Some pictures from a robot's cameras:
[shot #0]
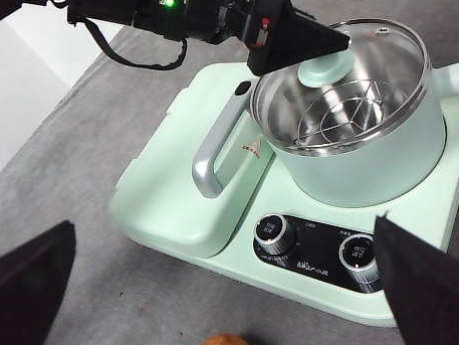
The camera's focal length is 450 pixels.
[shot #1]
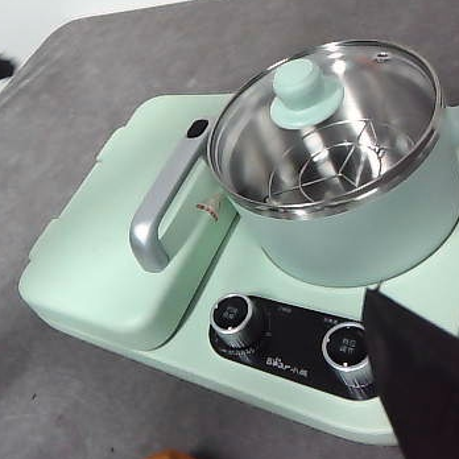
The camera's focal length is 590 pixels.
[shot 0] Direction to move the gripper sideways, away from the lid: left.
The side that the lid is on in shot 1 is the right.
